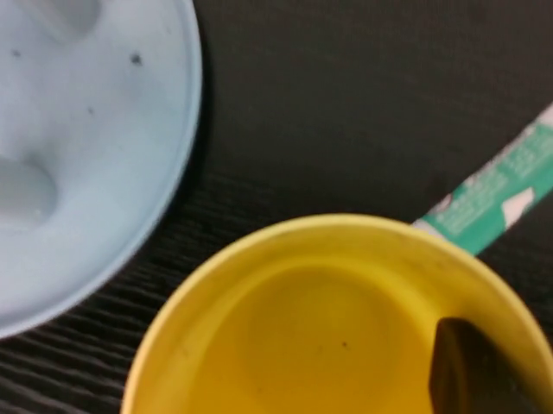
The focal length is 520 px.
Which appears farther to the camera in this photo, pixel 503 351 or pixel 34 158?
pixel 34 158

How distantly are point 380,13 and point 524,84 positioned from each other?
6.1cm

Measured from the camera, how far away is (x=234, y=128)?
8.09 inches

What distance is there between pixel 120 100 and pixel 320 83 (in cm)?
7.8

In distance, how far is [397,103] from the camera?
7.95 inches

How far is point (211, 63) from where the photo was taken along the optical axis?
0.209m

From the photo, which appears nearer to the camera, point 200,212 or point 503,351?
point 503,351

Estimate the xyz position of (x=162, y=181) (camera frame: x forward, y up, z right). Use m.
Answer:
(0.199, 0.012, -0.041)

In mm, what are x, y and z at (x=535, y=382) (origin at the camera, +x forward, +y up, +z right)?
(94, -30, 47)

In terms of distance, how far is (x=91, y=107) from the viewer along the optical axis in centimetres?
20.3

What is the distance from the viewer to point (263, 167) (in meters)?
0.201

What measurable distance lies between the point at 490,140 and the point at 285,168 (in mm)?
76

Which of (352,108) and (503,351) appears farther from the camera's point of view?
(352,108)

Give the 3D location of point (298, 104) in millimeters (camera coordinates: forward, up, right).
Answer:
(205, 43, 11)

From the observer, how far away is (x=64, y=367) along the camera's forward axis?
0.646ft

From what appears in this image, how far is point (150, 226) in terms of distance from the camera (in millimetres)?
194

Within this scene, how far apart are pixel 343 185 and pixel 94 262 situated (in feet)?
0.323

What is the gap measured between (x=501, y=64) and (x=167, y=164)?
0.432 ft

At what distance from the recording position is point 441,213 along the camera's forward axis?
19.0cm

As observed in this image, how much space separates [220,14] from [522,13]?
0.382ft

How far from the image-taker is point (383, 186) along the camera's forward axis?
0.196m
